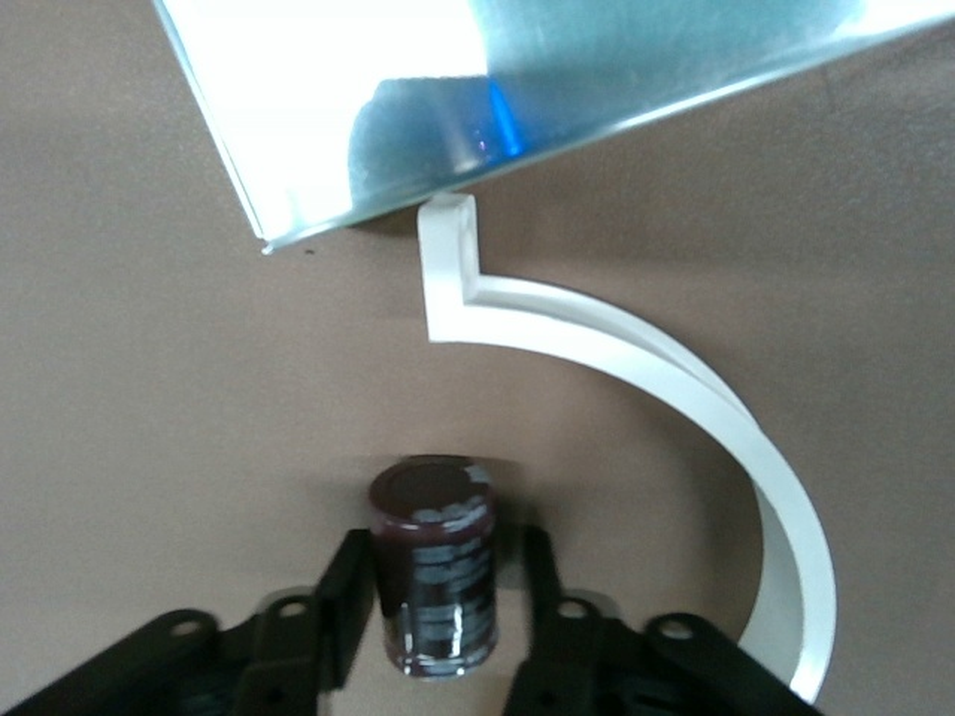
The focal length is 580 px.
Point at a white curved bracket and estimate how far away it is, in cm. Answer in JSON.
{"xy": [518, 313], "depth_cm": 10.9}
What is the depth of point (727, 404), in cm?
11.1
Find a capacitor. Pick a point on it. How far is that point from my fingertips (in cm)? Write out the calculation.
Where the fingertips would meet: at (445, 583), depth ≈ 16.4 cm
Capacitor: at (433, 500), depth ≈ 12.8 cm
Forward = object depth − fingertip depth = 12.8 − 16.4 = -3.6 cm
Right of the fingertips ≈ 0.0 cm
Down from the fingertips ≈ -3.2 cm
Straight-line distance = √(forward² + right² + down²) = √((-3.6)² + 0.0² + (-3.2)²) = 4.8 cm
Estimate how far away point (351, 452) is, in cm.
15.2
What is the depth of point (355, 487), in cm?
15.6
